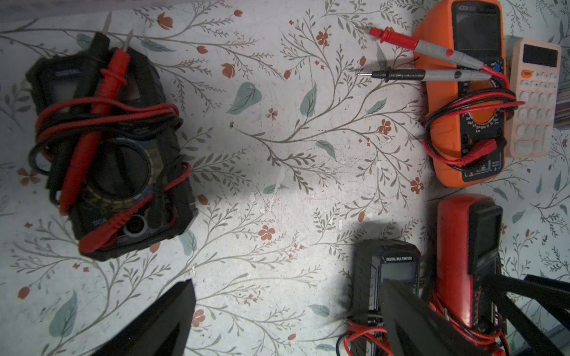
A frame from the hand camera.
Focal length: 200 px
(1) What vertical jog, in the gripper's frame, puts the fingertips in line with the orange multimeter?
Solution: up: 123 mm
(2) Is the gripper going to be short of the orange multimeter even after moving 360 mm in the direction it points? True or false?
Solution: false
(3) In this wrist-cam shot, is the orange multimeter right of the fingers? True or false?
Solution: true
